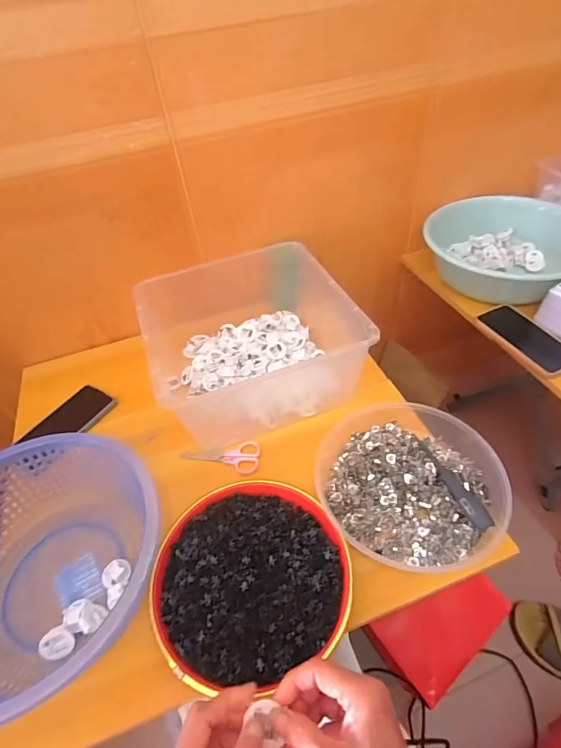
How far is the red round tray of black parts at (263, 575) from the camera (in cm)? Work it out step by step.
Edge pixels: (263, 482), (263, 695)
Actual span ~ 24.4 cm
Apparent span = 695 - 482 = 213 px
Focal length ~ 410 px
Depth = focal length * actual span / apparent span = 410 * 24.4 / 213 = 47.0 cm
